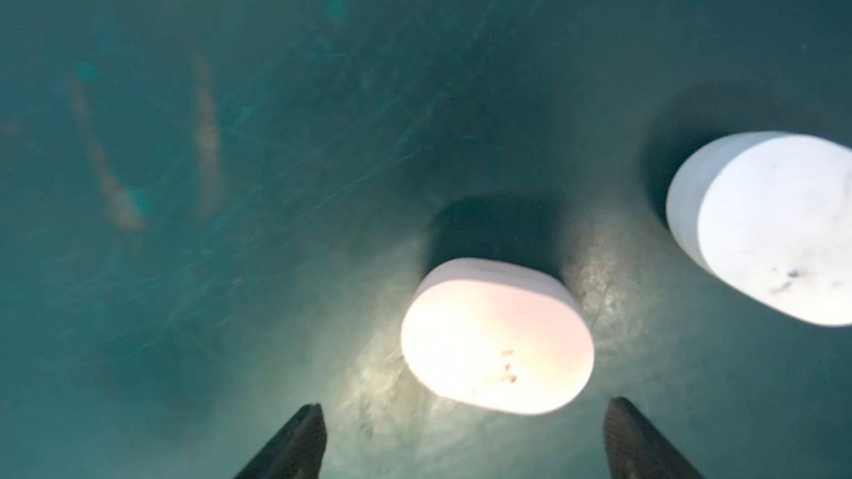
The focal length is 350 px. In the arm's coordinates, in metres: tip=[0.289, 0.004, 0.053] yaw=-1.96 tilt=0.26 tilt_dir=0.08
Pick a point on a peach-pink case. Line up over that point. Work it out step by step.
Peach-pink case: at (495, 335)
Where the gripper would land: (455, 376)
Offset right in the picture ≈ 0.011 m
Offset up in the picture ≈ 0.014 m
Picture right, in the arm's axes = (cos(yaw), sin(yaw)) = (cos(-1.96), sin(-1.96)) = (-0.379, -0.925)
Picture up, in the arm's axes = (-sin(yaw), cos(yaw)) = (0.925, -0.379)
Move = offset right · picture right + offset up · picture up = 0.011 · (-0.379, -0.925) + 0.014 · (0.925, -0.379) = (0.009, -0.015) m
Goal = tip + move = (0.289, 0.004) + (0.009, -0.015) = (0.298, -0.011) m
Distance to move = √(0.009² + (-0.015)²) = 0.017 m
Lined up to begin with (within 0.02 m)? 0.017 < 0.02, so yes
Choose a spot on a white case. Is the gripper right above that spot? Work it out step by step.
White case: at (803, 227)
Where the gripper would land: (455, 376)
Offset right in the picture ≈ 0.090 m
Offset up in the picture ≈ 0.048 m
Picture right, in the arm's axes = (cos(yaw), sin(yaw)) = (cos(-1.96), sin(-1.96)) = (-0.379, -0.925)
Picture up, in the arm's axes = (-sin(yaw), cos(yaw)) = (0.925, -0.379)
Move = offset right · picture right + offset up · picture up = 0.090 · (-0.379, -0.925) + 0.048 · (0.925, -0.379) = (0.010, -0.101) m
Goal = tip + move = (0.289, 0.004) + (0.010, -0.101) = (0.299, -0.097) m
Distance to move = √(0.010² + (-0.101)²) = 0.101 m
Lined up (within 0.02 m)? 0.101 ≥ 0.02, so no
